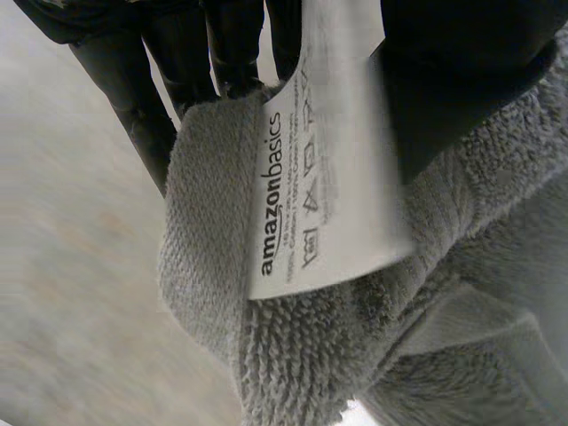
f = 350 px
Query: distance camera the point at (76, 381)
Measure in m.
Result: 0.553 m.
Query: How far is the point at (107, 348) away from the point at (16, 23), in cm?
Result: 56.2 cm.
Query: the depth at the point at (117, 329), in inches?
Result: 22.8 in.
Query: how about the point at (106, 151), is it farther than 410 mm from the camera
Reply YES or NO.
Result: YES.
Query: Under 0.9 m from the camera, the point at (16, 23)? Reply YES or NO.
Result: YES.
